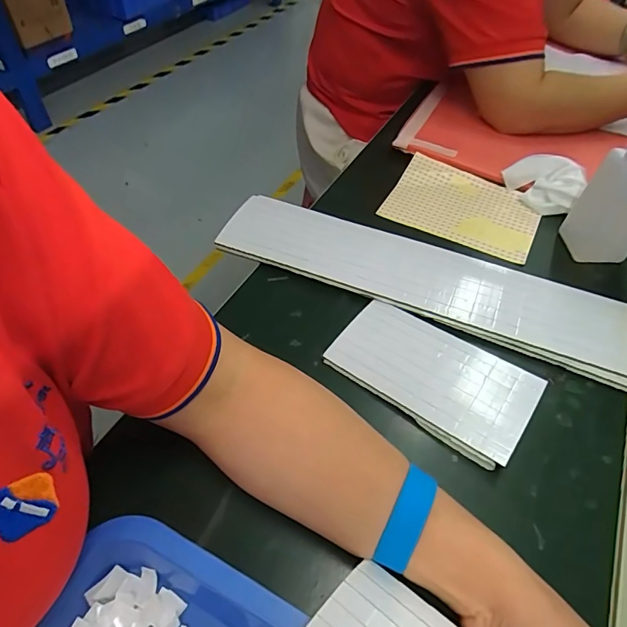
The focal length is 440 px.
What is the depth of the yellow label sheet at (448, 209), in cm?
52.4
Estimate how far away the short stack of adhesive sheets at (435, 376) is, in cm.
37.1
